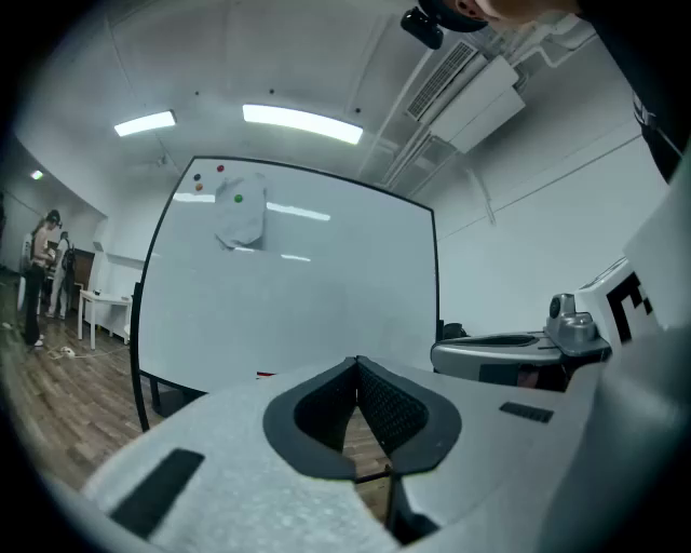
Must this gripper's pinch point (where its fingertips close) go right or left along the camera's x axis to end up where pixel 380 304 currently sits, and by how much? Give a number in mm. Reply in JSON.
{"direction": "right", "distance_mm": 109}

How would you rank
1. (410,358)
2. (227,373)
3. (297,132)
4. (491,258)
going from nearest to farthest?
(227,373), (410,358), (491,258), (297,132)

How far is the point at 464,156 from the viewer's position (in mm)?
1364

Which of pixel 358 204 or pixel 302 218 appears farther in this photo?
pixel 358 204

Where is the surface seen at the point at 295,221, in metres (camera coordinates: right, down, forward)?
(-0.193, -0.193, 0.551)

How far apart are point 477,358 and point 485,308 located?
5.231ft

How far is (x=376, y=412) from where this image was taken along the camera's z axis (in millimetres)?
78

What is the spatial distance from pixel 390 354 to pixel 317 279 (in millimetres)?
394

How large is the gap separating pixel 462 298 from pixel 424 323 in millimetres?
1120

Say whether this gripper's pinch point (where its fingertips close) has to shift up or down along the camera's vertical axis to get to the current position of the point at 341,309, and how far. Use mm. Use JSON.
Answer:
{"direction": "down", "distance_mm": 62}

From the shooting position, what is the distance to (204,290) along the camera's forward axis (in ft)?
1.39

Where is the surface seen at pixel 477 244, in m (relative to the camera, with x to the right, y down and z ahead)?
(1.226, -0.300, 1.310)

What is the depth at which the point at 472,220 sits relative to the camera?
4.455ft

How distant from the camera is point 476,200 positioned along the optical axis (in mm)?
1299

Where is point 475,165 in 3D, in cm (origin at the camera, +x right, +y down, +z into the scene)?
(132.6, -116.0, 126.2)

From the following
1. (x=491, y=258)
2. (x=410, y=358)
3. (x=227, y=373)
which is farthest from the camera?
(x=491, y=258)

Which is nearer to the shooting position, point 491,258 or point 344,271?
point 344,271

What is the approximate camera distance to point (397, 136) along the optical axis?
1457mm

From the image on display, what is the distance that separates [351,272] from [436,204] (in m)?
1.84

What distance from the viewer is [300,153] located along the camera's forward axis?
1.89 meters

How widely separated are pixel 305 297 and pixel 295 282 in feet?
0.19

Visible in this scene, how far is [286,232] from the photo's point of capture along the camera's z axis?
21.10 inches

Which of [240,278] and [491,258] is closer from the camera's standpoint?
[240,278]

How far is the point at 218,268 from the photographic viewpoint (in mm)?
450

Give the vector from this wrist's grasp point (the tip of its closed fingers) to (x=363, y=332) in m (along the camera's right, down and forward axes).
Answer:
(0.042, 0.147, 0.452)

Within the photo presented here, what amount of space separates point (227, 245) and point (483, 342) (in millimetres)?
654

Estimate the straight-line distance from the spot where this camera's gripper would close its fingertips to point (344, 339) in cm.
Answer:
46.0
